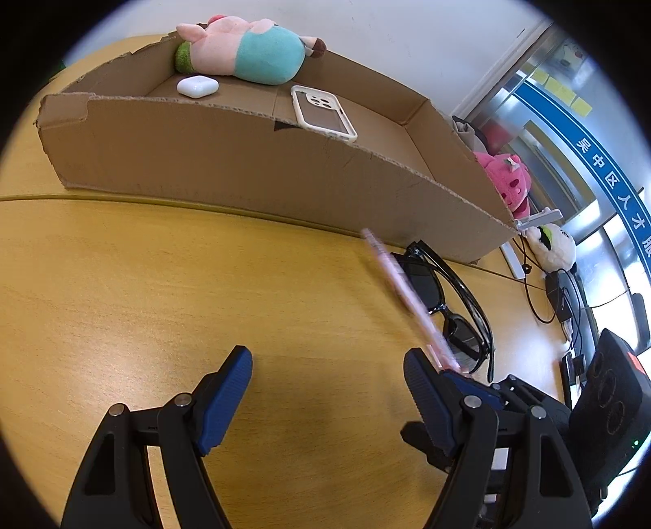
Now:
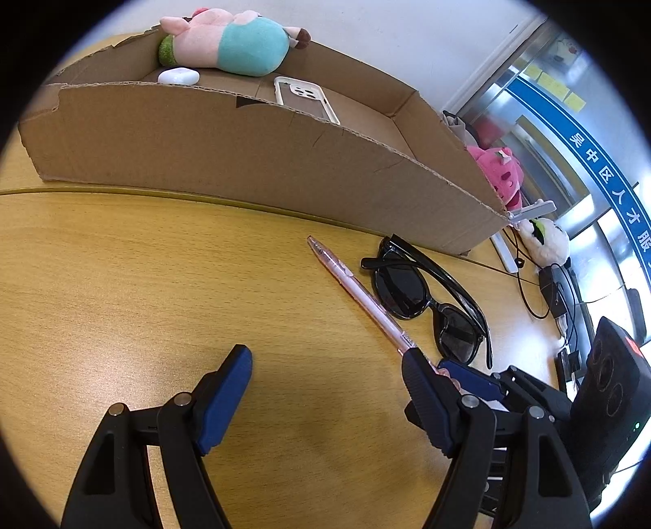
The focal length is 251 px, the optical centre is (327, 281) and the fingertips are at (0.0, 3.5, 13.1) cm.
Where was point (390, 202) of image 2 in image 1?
[408, 216]
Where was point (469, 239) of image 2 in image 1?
[479, 249]
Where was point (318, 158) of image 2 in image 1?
[346, 179]
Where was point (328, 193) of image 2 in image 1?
[353, 209]
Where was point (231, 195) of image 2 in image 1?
[261, 209]
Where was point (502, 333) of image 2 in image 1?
[508, 339]
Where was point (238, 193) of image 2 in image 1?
[268, 207]
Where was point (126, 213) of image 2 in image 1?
[154, 223]
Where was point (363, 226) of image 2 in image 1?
[382, 237]
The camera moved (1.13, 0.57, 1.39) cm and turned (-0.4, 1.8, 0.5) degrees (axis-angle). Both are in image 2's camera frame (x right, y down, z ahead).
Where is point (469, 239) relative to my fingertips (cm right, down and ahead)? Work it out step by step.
In image 1: (479, 249)
Lens distortion: too large to triangulate
Estimated depth ≈ 23.1 cm
Right of the camera ≈ 15.0 cm
Down from the camera ≈ -4.5 cm
From the fingertips = (right, down, depth) - fingertips = (15.0, -4.5, 23.1) - (0.0, 3.5, 13.1) = (15.0, -8.0, 10.0) cm
Would closing now pinch that exact spot? no
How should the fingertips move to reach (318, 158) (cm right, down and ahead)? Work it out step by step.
In image 1: (346, 179)
Lens distortion: too large to triangulate
Estimated depth ≈ 12.9 cm
Right of the camera ≈ -0.5 cm
Down from the camera ≈ -6.9 cm
From the fingertips = (right, down, depth) - fingertips = (-0.5, -6.9, 12.9) - (0.0, 3.5, 13.1) = (-0.5, -10.4, -0.2) cm
Would closing now pinch that exact spot? no
